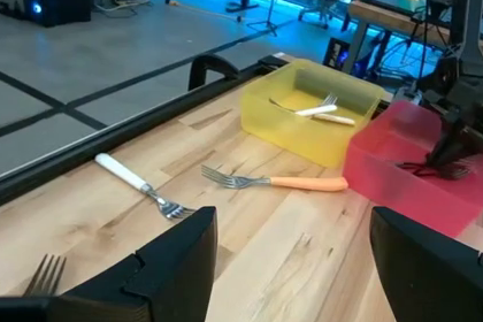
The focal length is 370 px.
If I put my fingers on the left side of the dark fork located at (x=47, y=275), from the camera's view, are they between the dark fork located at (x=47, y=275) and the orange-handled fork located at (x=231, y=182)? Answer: no
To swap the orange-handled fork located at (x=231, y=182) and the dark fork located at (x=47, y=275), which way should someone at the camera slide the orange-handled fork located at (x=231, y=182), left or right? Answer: left
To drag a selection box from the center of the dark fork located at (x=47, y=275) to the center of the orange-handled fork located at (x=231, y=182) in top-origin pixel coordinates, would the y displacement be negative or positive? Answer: negative
